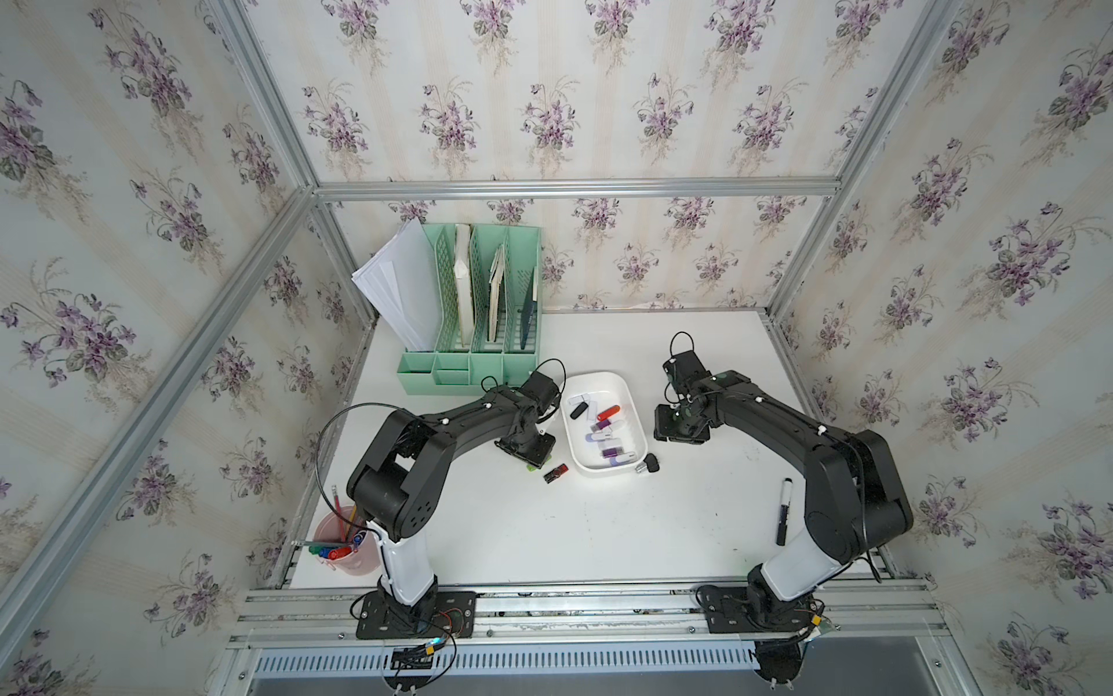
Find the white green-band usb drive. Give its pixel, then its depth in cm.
(539, 508), 87.1 cm
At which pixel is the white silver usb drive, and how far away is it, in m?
(476, 477), 0.913 m
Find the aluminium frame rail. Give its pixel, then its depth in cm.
(323, 189), 96.0 cm
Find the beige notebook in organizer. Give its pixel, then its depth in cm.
(500, 257), 106.7 cm
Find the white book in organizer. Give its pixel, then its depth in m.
(462, 269), 0.940 m
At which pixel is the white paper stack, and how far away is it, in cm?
(402, 282), 96.7 cm
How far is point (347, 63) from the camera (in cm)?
79.3
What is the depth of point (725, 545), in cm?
81.8
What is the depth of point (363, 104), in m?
0.845
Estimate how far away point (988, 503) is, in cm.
68.0
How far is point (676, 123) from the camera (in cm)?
89.9
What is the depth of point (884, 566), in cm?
82.1
